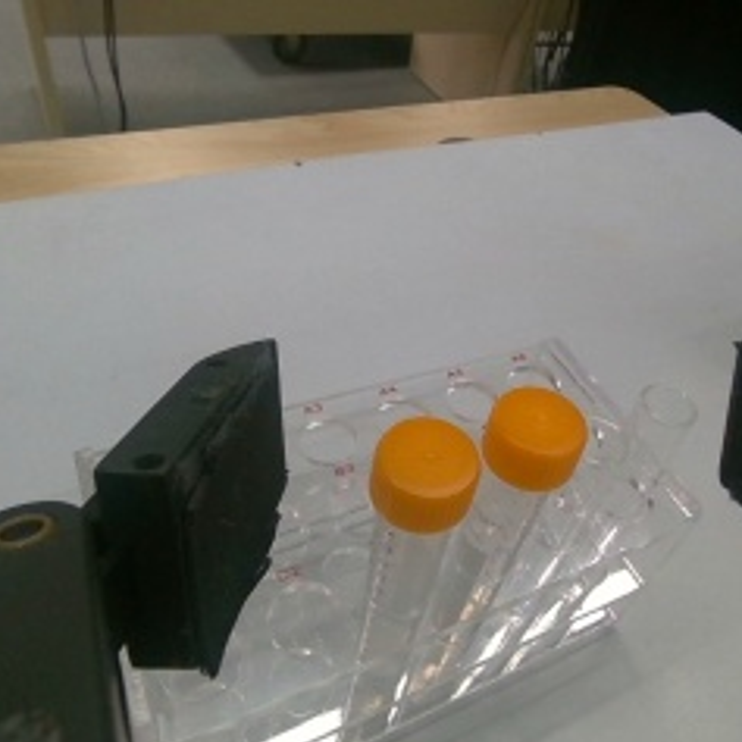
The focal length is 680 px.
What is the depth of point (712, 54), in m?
1.180
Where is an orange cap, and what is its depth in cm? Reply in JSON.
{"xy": [427, 461], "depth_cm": 12.8}
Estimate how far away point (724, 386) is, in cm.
34.6
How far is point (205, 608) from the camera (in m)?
0.072
